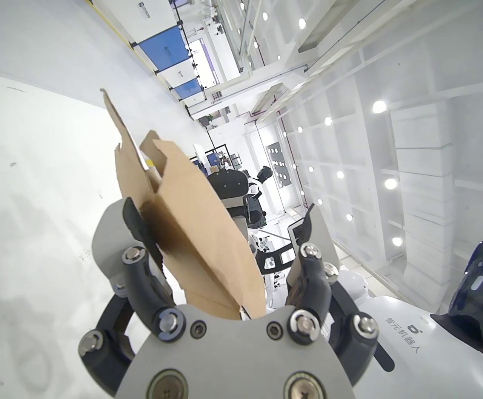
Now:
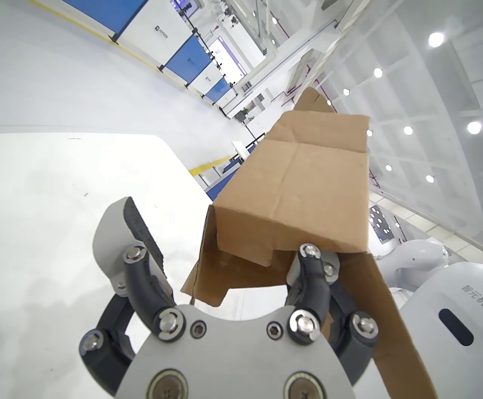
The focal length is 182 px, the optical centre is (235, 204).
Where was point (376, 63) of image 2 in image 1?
[329, 112]
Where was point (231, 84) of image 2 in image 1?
[202, 87]
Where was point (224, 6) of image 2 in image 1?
[214, 12]
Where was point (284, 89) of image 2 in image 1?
[250, 109]
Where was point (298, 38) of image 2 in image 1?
[272, 69]
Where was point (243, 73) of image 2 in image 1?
[216, 81]
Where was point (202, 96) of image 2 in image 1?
[170, 88]
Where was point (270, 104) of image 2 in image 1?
[234, 119]
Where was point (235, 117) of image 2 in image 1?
[199, 120]
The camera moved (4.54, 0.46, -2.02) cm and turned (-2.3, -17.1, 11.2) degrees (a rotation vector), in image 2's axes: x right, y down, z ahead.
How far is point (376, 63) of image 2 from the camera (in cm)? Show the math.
Match in image 1: (329, 112)
Lens distortion: too large to triangulate
Depth ≈ 390.9 cm
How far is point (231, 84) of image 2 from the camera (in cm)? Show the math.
Match in image 1: (202, 87)
Lens distortion: small
Corrected for the turn = (202, 87) rotated by (2.3, 17.1, -11.2) degrees = (233, 83)
Shift in x = 233 − 231 = 2 px, too small to triangulate
Depth ≈ 566.1 cm
